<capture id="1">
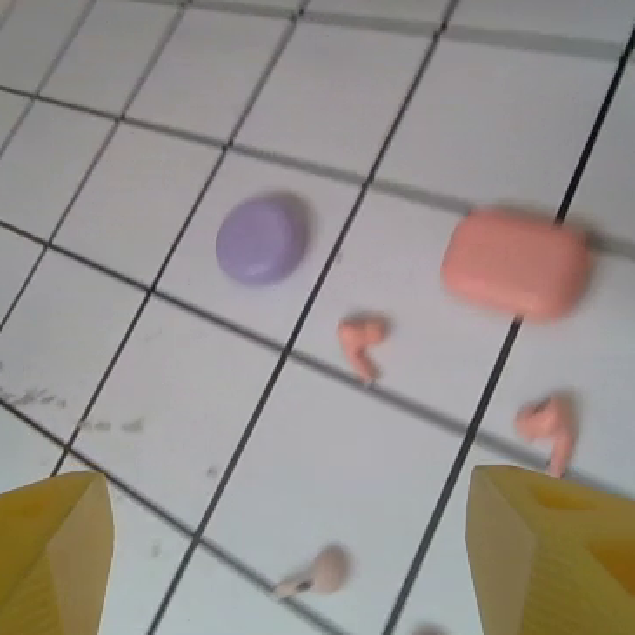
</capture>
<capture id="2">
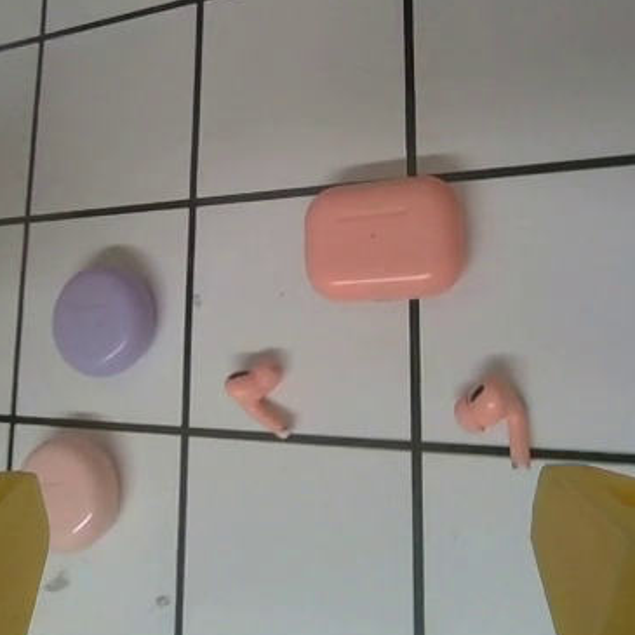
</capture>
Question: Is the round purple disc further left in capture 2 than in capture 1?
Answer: Yes

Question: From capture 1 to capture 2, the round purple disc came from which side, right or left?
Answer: Right

